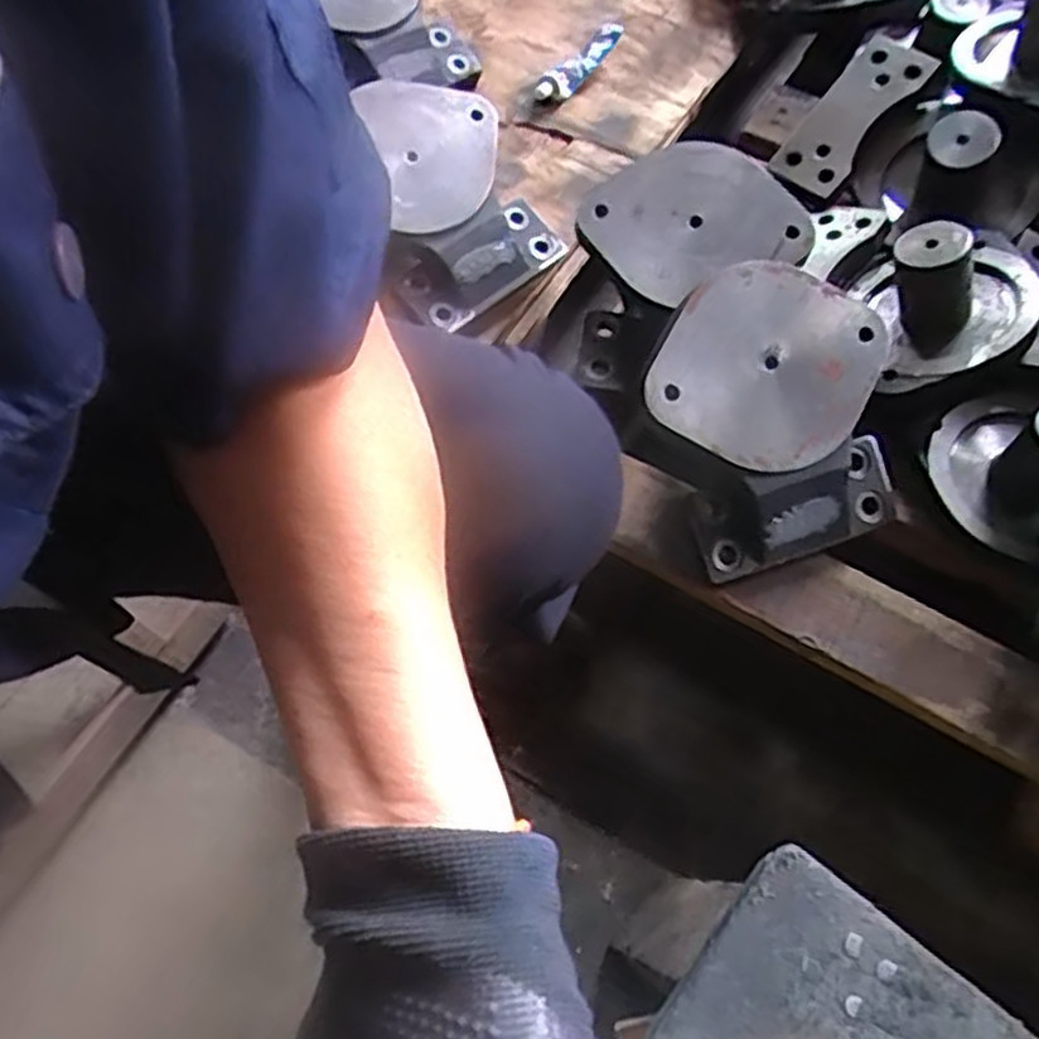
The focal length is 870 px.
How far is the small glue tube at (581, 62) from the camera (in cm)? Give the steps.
Edge pixels: (535, 103), (624, 29)
Actual size ≈ 9.9 cm
Size in pixels = √((624 - 535)² + (103 - 29)²) = 116 px
Depth = focal length · actual size / size in pixels = 870 · 9.9 / 116 = 74.2 cm
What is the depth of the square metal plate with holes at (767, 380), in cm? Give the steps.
Edge pixels: (672, 321), (858, 423)
Actual size ≈ 12.5 cm
Size in pixels = √((858 - 672)² + (423 - 321)²) = 212 px
Depth = focal length · actual size / size in pixels = 870 · 12.5 / 212 = 51.3 cm
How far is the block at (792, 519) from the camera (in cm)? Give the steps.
Edge pixels: (696, 543), (888, 475)
Actual size ≈ 13.0 cm
Size in pixels = √((888 - 696)² + (543 - 475)²) = 204 px
Depth = focal length · actual size / size in pixels = 870 · 13.0 / 204 = 55.4 cm
